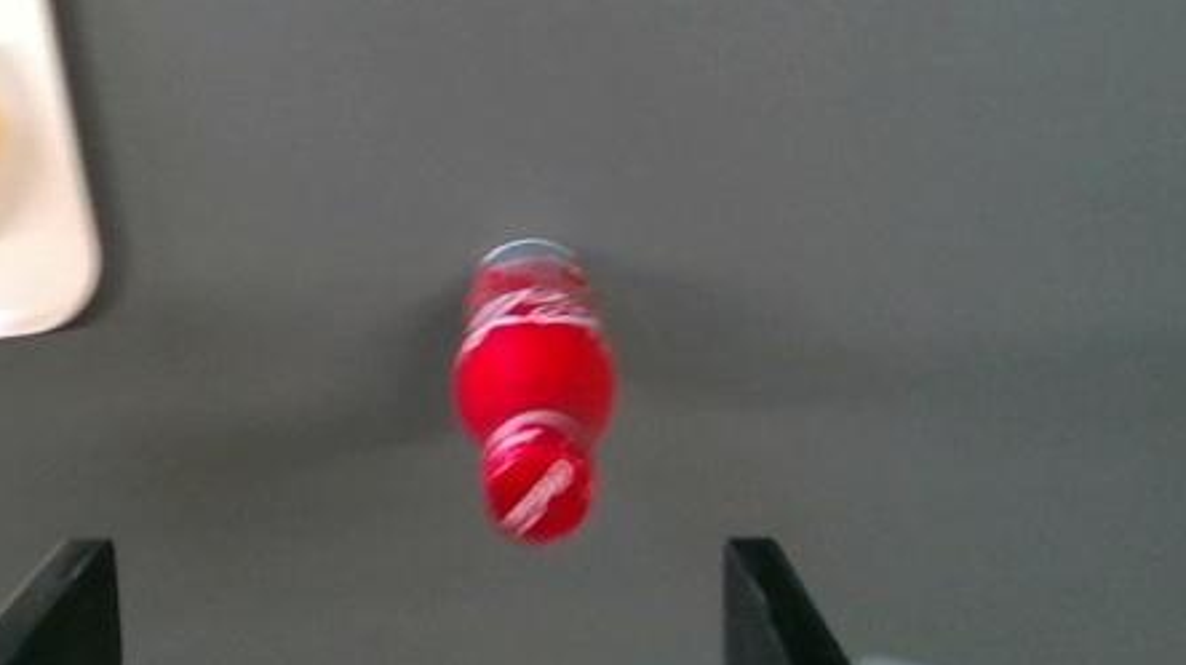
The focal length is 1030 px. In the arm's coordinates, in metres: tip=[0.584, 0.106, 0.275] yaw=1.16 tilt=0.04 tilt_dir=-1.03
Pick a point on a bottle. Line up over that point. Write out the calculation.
Bottle: pixel (535, 375)
Spot straight below the gripper: (467, 228)
Offset right in the picture ≈ 0.024 m
Offset up in the picture ≈ -0.017 m
Picture right, in the arm's axes = (cos(yaw), sin(yaw)) = (cos(1.16), sin(1.16)) = (0.399, 0.917)
Picture up, in the arm's axes = (-sin(yaw), cos(yaw)) = (-0.917, 0.399)
Move = offset right × picture right + offset up × picture up = 0.024 × (0.399, 0.917) + (-0.017) × (-0.917, 0.399) = (0.025, 0.015) m
New position = tip + move = (0.584, 0.106) + (0.025, 0.015) = (0.609, 0.121) m
Distance to move = √(0.025² + 0.015²) = 0.029 m
Lined up already (within 0.02 m)? 0.029 ≥ 0.02, so no
